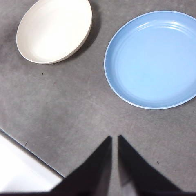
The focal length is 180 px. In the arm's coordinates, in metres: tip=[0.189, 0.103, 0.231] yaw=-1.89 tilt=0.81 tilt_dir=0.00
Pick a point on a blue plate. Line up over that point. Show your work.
Blue plate: at (161, 59)
Where the gripper would land: (153, 161)
Error right in the image ≈ 0.029 m
Error up in the image ≈ 0.186 m
Image right, in the arm's axes = (cos(yaw), sin(yaw)) = (cos(-1.89), sin(-1.89)) = (-0.314, -0.949)
Image up, in the arm's axes = (-sin(yaw), cos(yaw)) = (0.949, -0.314)
Move = error right * image right + error up * image up = 0.029 * (-0.314, -0.949) + 0.186 * (0.949, -0.314) = (0.167, -0.086) m
Target = tip + move = (0.189, 0.103) + (0.167, -0.086) = (0.356, 0.017) m
Distance to move = sqrt(0.167^2 + (-0.086)^2) = 0.188 m
Lined up before the move (within 0.02 m)? 0.188 >= 0.02, so no
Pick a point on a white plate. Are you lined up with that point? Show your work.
White plate: at (54, 29)
Where the gripper would land: (153, 161)
Error right in the image ≈ -0.212 m
Error up in the image ≈ 0.303 m
Image right, in the arm's axes = (cos(yaw), sin(yaw)) = (cos(-1.89), sin(-1.89)) = (-0.314, -0.949)
Image up, in the arm's axes = (-sin(yaw), cos(yaw)) = (0.949, -0.314)
Move = error right * image right + error up * image up = -0.212 * (-0.314, -0.949) + 0.303 * (0.949, -0.314) = (0.354, 0.106) m
Target = tip + move = (0.189, 0.103) + (0.354, 0.106) = (0.543, 0.209) m
Distance to move = sqrt(0.354^2 + 0.106^2) = 0.370 m
Lined up (within 0.02 m)? 0.370 >= 0.02, so no
